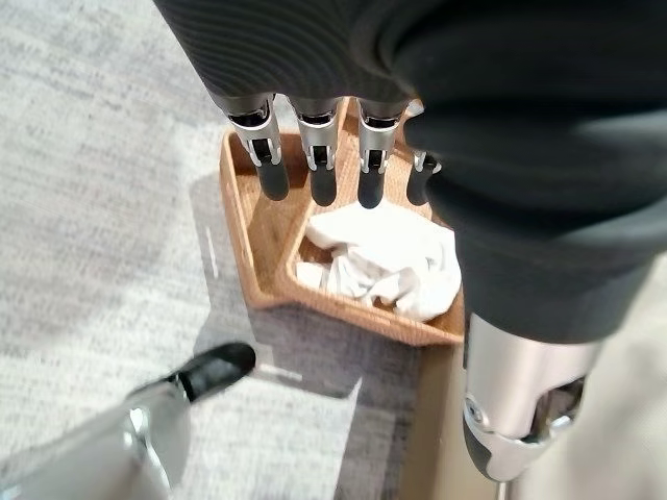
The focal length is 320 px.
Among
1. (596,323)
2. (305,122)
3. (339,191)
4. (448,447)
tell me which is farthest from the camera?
(339,191)

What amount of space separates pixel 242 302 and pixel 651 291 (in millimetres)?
577

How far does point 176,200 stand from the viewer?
55.0 cm

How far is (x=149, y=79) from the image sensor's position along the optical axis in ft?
1.874

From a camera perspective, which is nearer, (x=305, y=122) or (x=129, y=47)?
(x=305, y=122)

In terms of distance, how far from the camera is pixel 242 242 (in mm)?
493

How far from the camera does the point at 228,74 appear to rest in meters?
0.080

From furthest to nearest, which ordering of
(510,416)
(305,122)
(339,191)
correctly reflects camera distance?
(339,191)
(305,122)
(510,416)

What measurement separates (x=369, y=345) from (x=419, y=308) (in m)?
0.173

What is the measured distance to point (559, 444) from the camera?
38.7 cm

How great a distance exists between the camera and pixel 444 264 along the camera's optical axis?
523mm

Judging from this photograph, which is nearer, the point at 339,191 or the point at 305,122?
the point at 305,122

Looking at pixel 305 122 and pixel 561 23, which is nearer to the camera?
pixel 561 23

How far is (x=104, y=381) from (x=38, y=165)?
0.339 m

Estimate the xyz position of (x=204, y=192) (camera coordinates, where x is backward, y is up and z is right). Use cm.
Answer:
(-57.0, 13.4, -23.6)

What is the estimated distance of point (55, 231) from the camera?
0.482m

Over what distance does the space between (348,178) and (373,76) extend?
501 mm

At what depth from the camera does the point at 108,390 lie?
0.464 m

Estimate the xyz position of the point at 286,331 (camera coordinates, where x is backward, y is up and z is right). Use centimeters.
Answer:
(-57.4, -11.1, -9.6)

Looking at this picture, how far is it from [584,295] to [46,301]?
0.611 m

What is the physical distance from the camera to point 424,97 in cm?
6.2

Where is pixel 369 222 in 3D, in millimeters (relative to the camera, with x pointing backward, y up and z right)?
(-523, 75, 46)

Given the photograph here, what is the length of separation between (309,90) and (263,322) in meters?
0.517
